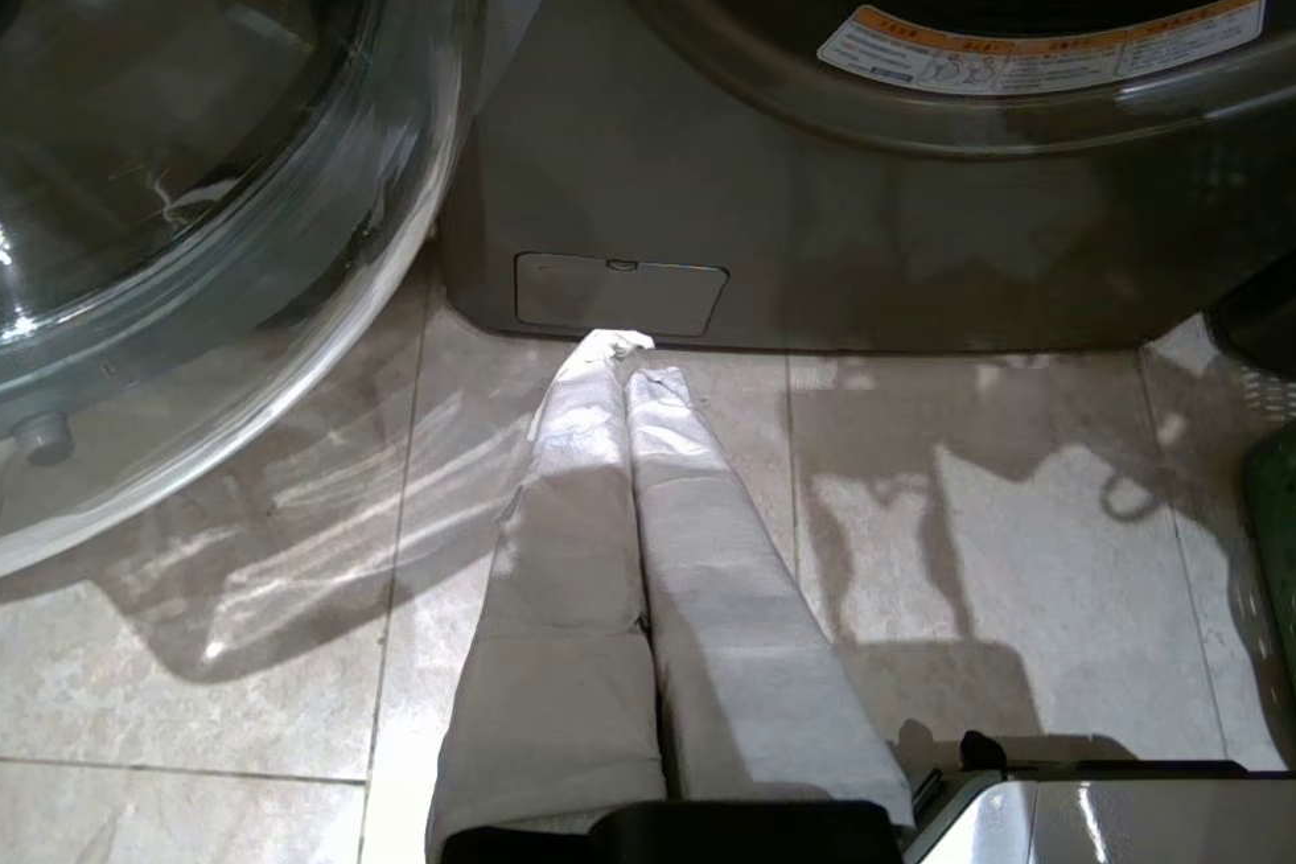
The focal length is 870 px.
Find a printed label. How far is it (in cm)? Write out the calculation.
Location: (908, 56)
Edges: (818, 55), (1257, 35)
Apparent size = √((1257 - 818)² + (55 - 35)²) = 439 px
Physical size ≈ 24.6 cm
Depth = focal length · physical size / apparent size = 870 · 24.6 / 439 = 48.8 cm
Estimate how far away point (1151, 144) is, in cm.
52.9
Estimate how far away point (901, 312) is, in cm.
72.3
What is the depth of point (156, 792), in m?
0.659
